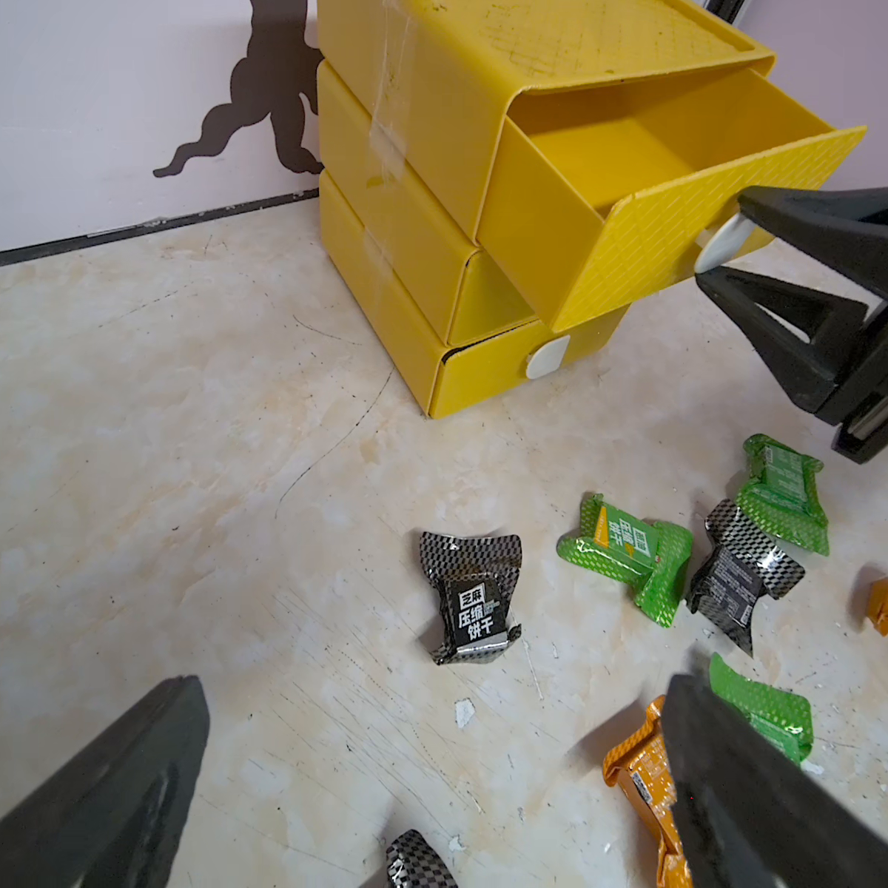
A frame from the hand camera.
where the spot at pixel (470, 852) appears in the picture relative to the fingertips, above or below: below
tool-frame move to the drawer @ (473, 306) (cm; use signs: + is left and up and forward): -3.0, +1.5, +22.4
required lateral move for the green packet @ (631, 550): right
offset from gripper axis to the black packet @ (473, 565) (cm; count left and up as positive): -3.3, -13.0
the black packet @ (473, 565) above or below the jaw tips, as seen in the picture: above
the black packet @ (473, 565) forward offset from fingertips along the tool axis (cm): 18.2
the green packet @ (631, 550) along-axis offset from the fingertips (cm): 19.5
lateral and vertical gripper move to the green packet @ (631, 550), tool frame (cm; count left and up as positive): -13.8, -12.9
